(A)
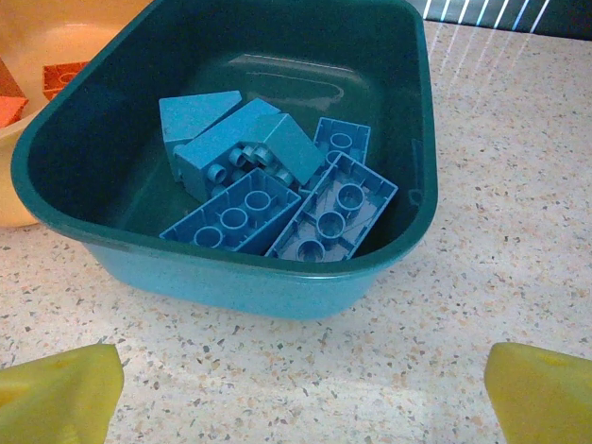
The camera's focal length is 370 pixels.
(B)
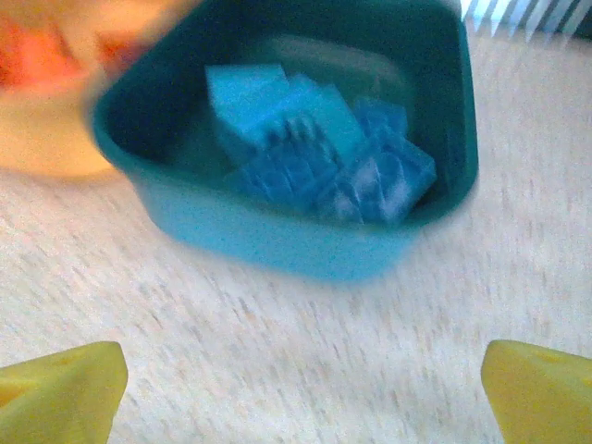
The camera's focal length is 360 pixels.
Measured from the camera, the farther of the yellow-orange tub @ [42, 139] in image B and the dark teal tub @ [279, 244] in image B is the yellow-orange tub.
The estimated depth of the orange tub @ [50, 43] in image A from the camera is thirty-two centimetres.
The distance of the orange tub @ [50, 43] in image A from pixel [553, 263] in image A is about forty-one centimetres.
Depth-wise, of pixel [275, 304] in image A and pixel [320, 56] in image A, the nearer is pixel [275, 304] in image A.
